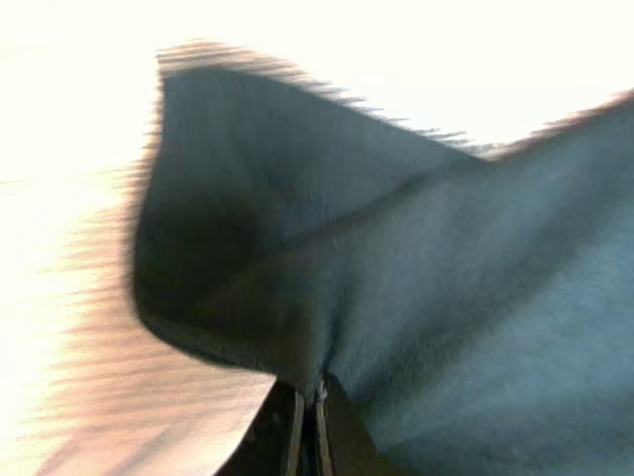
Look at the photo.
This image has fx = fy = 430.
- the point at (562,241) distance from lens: 151 millimetres
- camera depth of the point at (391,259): 146 millimetres
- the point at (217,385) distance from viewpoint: 146 millimetres
